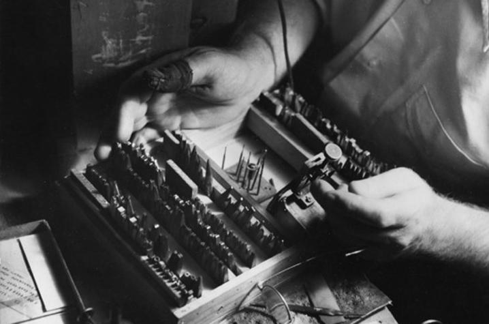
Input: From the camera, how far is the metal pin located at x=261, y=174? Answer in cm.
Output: The metal pin located at x=261, y=174 sits about 75.2 centimeters away.
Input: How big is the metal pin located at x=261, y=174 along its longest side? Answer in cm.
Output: close to 3.6 centimeters
